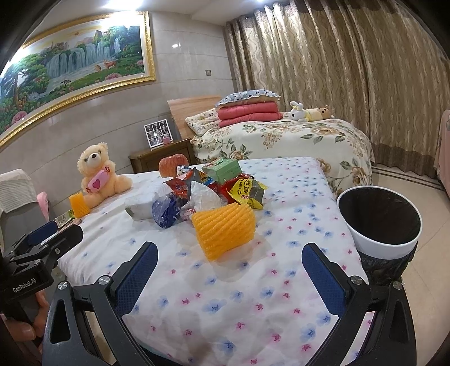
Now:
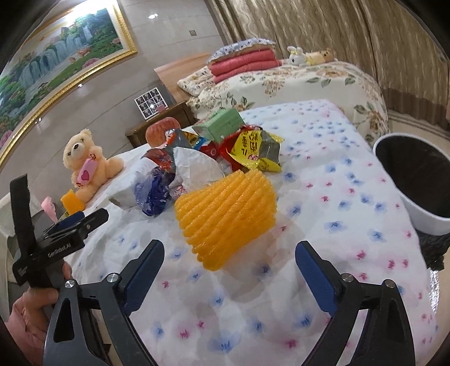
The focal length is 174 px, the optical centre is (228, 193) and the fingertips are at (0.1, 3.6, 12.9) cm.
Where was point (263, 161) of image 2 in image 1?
[251, 200]
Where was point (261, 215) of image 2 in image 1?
[245, 229]
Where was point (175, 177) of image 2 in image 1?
[188, 202]
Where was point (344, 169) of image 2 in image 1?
[307, 211]
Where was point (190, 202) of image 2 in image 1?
[203, 216]
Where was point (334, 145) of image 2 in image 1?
[304, 194]
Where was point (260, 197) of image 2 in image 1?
[246, 218]
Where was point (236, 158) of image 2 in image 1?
[232, 196]
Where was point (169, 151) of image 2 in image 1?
[187, 183]
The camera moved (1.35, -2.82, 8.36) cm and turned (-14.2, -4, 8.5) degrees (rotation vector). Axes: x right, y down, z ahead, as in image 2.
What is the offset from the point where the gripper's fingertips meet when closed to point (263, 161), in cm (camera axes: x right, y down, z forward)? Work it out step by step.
In image 1: (251, 200)
Lens distortion: small
Without the rotation = (251, 200) rotated by (14.2, 4, -8.5) degrees = (262, 152)
Parallax in y = 152 - 161 = -9 px, too small to triangulate
Depth ≈ 17.9 cm
Right of the camera = (x - centre x) * depth / focal length = (263 - 228) * 17.9 / 174 = 3.6 cm
Down from the camera = (y - centre y) * depth / focal length = (161 - 193) * 17.9 / 174 = -3.3 cm
From the fingertips = (right, down, depth) - fingertips = (3.6, -3.3, 17.9) - (0.1, 3.6, 12.9) = (3.5, -6.9, 5.0) cm
Between the fingers? no
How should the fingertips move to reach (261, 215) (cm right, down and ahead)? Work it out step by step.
In image 1: (245, 229)
Lens distortion: small
Without the rotation = (245, 229) rotated by (14.2, 4, -8.5) degrees = (259, 182)
Parallax in y = 182 - 215 = -33 px
Pixels from centre = 182 - 193 = -11 px
Depth = (focal length * move down - pixels from centre * move ahead) / parallax = (174 * (-2.82) - (-11) * 8.36) / (-33) = (-490.68 - (-91.96)) / (-33) = -398.72 / (-33) = 12.1 cm
Right of the camera = (x - centre x) * depth / focal length = (261 - 228) * 12.1 / 174 = 2.3 cm
Down from the camera = (y - centre y) * depth / focal length = (215 - 193) * 12.1 / 174 = 1.5 cm
From the fingertips = (right, down, depth) - fingertips = (2.3, 1.5, 12.1) - (0.1, 3.6, 12.9) = (2.2, -2.1, -0.8) cm
Between the fingers? no
